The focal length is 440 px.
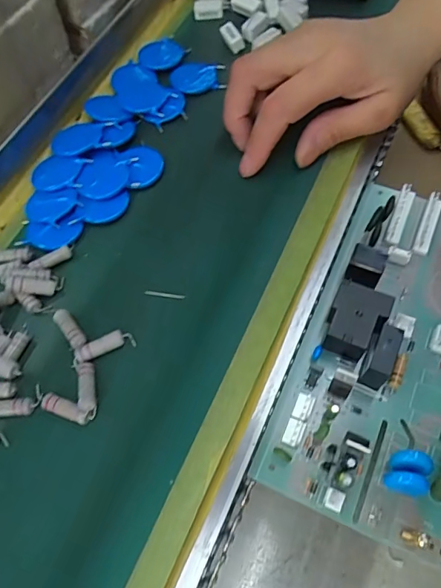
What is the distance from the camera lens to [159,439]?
0.702 feet

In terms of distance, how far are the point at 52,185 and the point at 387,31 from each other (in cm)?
22.0

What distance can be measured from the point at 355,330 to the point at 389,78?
0.144 meters

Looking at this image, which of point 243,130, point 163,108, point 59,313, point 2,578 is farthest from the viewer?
point 163,108

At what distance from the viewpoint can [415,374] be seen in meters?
0.219

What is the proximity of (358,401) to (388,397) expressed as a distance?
14 millimetres

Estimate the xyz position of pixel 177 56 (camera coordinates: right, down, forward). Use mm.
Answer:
(-32, -176, 328)

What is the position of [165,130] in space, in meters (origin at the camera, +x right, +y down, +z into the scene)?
(-0.037, -0.110, 0.297)

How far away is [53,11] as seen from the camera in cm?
38.7

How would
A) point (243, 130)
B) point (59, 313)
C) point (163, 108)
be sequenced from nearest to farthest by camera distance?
1. point (59, 313)
2. point (243, 130)
3. point (163, 108)

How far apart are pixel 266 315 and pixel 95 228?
11.8cm

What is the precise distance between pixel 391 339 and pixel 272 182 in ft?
0.384

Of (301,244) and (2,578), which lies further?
(301,244)

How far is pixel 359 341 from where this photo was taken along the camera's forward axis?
0.207 meters

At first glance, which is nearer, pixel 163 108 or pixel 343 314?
pixel 343 314

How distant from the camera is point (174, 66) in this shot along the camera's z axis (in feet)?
1.065

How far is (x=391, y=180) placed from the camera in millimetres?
423

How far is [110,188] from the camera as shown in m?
0.270

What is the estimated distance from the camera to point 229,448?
19.4 centimetres

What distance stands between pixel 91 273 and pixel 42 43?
0.874 ft

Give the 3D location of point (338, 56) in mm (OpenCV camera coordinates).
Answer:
(63, -127, 237)

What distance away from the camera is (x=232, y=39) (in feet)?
1.070

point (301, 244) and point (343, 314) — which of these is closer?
point (343, 314)
